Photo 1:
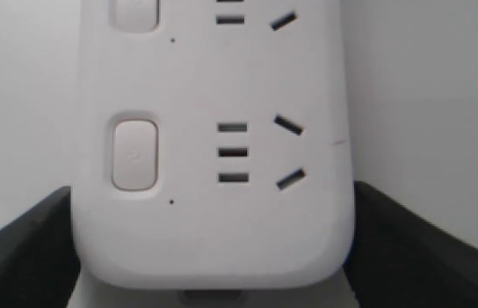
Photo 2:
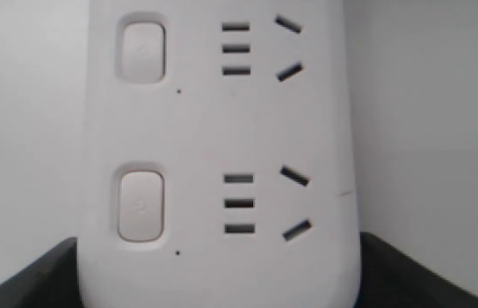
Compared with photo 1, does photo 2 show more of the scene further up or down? up
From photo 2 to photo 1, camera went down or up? down
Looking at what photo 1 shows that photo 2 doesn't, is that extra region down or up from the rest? down
